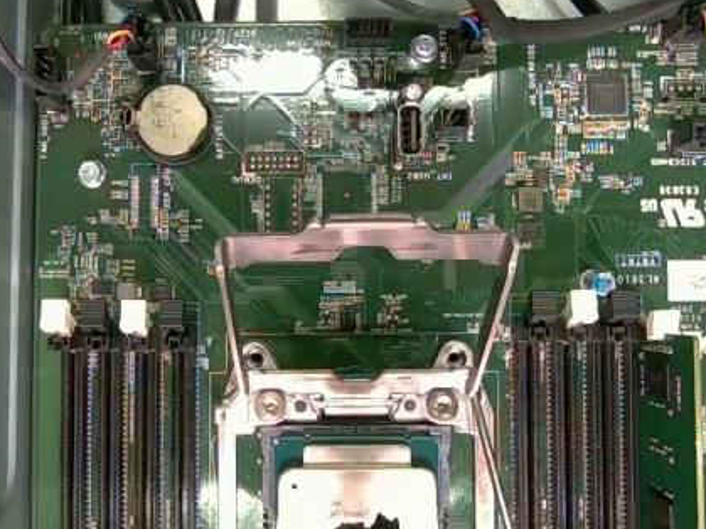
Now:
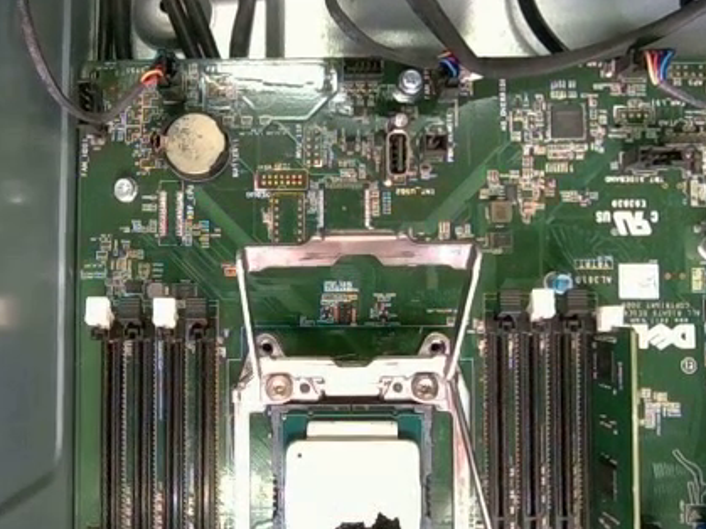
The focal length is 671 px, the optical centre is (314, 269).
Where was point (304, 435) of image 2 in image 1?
[299, 462]
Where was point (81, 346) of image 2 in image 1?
[39, 356]
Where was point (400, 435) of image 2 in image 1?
[413, 462]
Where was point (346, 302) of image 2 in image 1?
[348, 305]
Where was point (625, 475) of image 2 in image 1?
[687, 514]
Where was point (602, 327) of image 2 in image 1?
[653, 335]
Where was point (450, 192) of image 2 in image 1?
[471, 177]
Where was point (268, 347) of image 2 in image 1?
[258, 358]
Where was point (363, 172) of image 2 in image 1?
[369, 154]
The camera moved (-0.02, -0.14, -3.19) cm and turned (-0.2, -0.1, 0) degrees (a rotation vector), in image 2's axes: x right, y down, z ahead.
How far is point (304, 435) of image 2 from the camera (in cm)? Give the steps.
Match in image 1: (299, 462)
Lens distortion: small
Without the rotation = (299, 462) rotated by (0.2, 0.1, 0) degrees = (300, 459)
Disparity in y = 459 − 435 = 24 px
Pixels from centre = 459 − 269 = 190 px
Depth = (focal length × move down − pixels from centre × move ahead) / disparity = (671 × (-0.14) − 190 × (-3.19)) / 24 = (-93.94 − (-606.1)) / 24 = 512.16 / 24 = 21.3 cm
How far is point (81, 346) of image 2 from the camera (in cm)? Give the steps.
Match in image 1: (39, 356)
Lens distortion: small
Without the rotation = (39, 356) rotated by (0.2, 0.1, 0) degrees = (40, 354)
Disparity in x = 40 − 81 = -41 px
Pixels from centre = 40 − 314 = -274 px
Depth = (focal length × move right − pixels from centre × move ahead) / disparity = (671 × (-0.02) − (-274) × (-3.19)) / (-41) = (-13.42 − 874.06) / (-41) = -887.48 / (-41) = 21.6 cm
